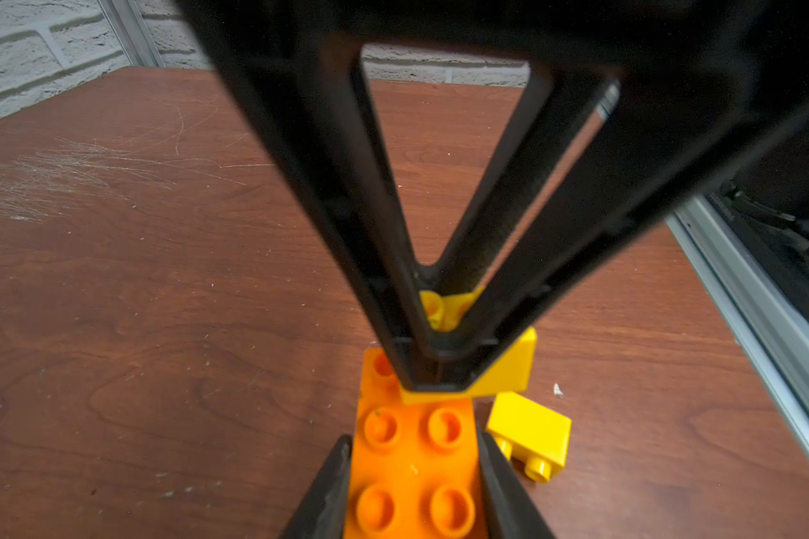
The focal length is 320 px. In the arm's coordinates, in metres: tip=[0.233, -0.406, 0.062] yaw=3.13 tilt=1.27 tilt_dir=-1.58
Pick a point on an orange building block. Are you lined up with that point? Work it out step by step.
Orange building block: pixel (415, 476)
Where the gripper would land if lowered straight down: (416, 443)
Error right in the picture ≈ -0.001 m
Error up in the picture ≈ -0.009 m
Picture right, in the arm's axes = (cos(yaw), sin(yaw)) = (cos(3.13), sin(3.13)) = (-1.000, 0.012)
Picture up, in the arm's axes = (-sin(yaw), cos(yaw)) = (-0.012, -1.000)
Move = error right × picture right + error up × picture up = -0.001 × (-1.000, 0.012) + (-0.009) × (-0.012, -1.000) = (0.001, 0.009) m
Goal = tip + move = (0.233, -0.406) + (0.001, 0.009) = (0.234, -0.397) m
Length of the move = √(0.001² + 0.009²) = 0.009 m
Lined up (within 0.02 m)? 0.009 < 0.02, so yes
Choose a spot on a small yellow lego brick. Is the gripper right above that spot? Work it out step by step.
Small yellow lego brick: pixel (530, 430)
Where the gripper would land if lowered straight down: (416, 443)
Error right in the picture ≈ 0.045 m
Error up in the picture ≈ 0.016 m
Picture right, in the arm's axes = (cos(yaw), sin(yaw)) = (cos(3.13), sin(3.13)) = (-1.000, 0.012)
Picture up, in the arm's axes = (-sin(yaw), cos(yaw)) = (-0.012, -1.000)
Move = error right × picture right + error up × picture up = 0.045 × (-1.000, 0.012) + 0.016 × (-0.012, -1.000) = (-0.045, -0.015) m
Goal = tip + move = (0.233, -0.406) + (-0.045, -0.015) = (0.188, -0.421) m
Length of the move = √((-0.045)² + (-0.015)²) = 0.047 m
Lined up (within 0.02 m)? 0.047 ≥ 0.02, so no
